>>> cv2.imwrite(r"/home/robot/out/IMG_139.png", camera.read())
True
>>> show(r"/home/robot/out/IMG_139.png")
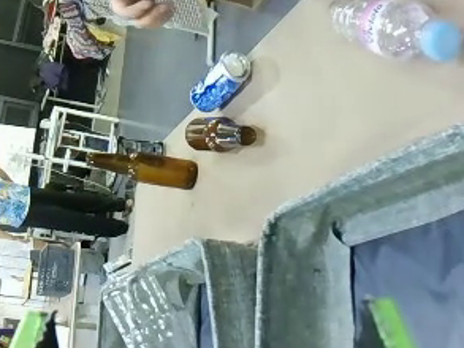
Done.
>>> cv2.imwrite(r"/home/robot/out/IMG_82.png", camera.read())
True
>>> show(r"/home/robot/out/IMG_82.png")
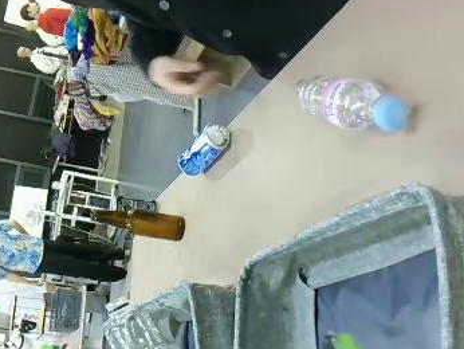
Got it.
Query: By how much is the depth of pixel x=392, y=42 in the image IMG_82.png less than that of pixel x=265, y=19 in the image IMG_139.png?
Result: 235.8 cm
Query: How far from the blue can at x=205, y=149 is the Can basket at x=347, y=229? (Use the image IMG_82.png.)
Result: ~46.6 cm
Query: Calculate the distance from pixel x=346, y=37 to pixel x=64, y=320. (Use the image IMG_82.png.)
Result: ~241.5 cm
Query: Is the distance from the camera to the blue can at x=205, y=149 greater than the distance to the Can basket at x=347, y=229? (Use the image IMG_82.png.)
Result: yes
